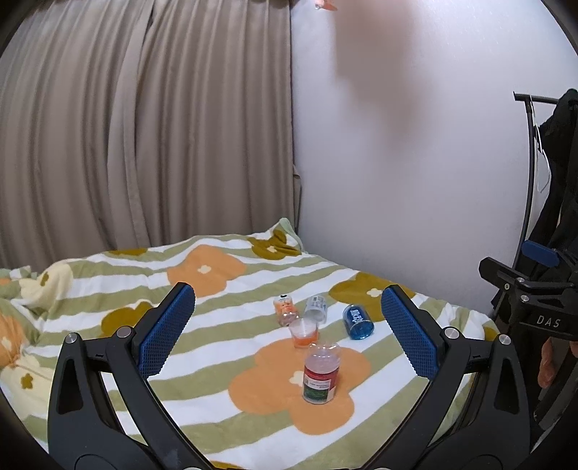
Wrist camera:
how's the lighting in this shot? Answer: it's bright and fairly even, with a soft shadow on the pale wall.
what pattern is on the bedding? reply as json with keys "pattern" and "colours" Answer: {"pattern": "wavy stripes with large flower shapes", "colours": ["white", "green", "orange", "yellow"]}
How much distance separates the camera from the orange cup at (303, 333)? Roughly is fine. Answer: 506 mm
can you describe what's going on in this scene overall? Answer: a gripper with two blue-padded jaws is pointed at a few small cup-like objects standing and lying on a patterned bed. behind the bed there are long grey-brown curtains and a plain pale wall. part of someone's hand and some black equipment show at the right edge.
At what distance from the camera does the bed at (108, 275) appear? Roughly is fine. Answer: 637 mm
